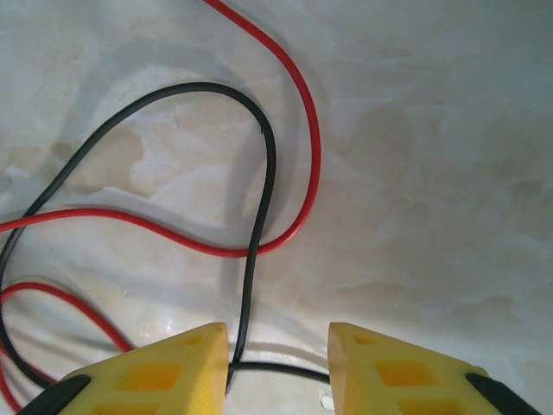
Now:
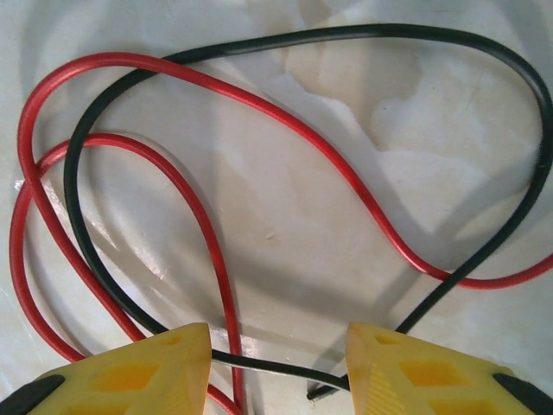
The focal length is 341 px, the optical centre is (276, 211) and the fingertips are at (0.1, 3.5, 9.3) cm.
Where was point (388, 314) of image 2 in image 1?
[236, 299]
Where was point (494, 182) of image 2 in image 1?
[239, 163]
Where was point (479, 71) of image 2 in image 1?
[170, 108]
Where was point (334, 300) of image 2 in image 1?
[195, 313]
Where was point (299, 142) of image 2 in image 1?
[102, 224]
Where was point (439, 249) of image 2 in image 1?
[236, 232]
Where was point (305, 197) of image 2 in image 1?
[128, 255]
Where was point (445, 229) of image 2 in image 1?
[228, 216]
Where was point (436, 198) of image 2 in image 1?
[205, 200]
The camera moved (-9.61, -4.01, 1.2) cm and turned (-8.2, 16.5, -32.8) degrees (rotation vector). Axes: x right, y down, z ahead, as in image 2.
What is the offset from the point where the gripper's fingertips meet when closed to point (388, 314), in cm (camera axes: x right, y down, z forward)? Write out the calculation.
In image 1: (236, 299)
Lens distortion: small
With the camera's turn undone = (236, 299) rotated by (8.2, -16.5, 32.8) degrees = (105, 190)
Disparity in x = 105 - 388 = -283 px
Pixels from centre = 105 - 276 = -171 px
Depth = (focal length * move right - pixels from centre * move ahead) / disparity = (341 * (-9.61) - (-171) * 1.2) / (-283) = (-3277.01 - (-205.2)) / (-283) = -3071.81 / (-283) = 10.9 cm
Right of the camera = (x - centre x) * depth / focal length = (388 - 276) * 10.9 / 341 = 3.6 cm
Down from the camera = (y - centre y) * depth / focal length = (314 - 211) * 10.9 / 341 = 3.3 cm
From the fingertips = (right, down, depth) - fingertips = (3.6, 3.3, 10.9) - (0.1, 3.5, 9.3) = (3.5, -0.2, 1.6) cm
Would closing now pinch that exact spot? maybe
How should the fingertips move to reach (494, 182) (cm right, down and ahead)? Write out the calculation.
In image 1: (239, 163)
Lens distortion: small
With the camera's turn undone = (239, 163) rotated by (8.2, -16.5, 32.8) degrees = (187, 67)
Disparity in x = 187 - 494 = -307 px
Pixels from centre = 187 - 276 = -89 px
Depth = (focal length * move right - pixels from centre * move ahead) / disparity = (341 * (-9.61) - (-89) * 1.2) / (-307) = (-3277.01 - (-106.8)) / (-307) = -3170.21 / (-307) = 10.3 cm
Right of the camera = (x - centre x) * depth / focal length = (494 - 276) * 10.3 / 341 = 6.6 cm
Down from the camera = (y - centre y) * depth / focal length = (182 - 211) * 10.3 / 341 = -0.9 cm
From the fingertips = (right, down, depth) - fingertips = (6.6, -0.9, 10.3) - (0.1, 3.5, 9.3) = (6.5, -4.4, 1.0) cm
Would closing now pinch that exact spot? no
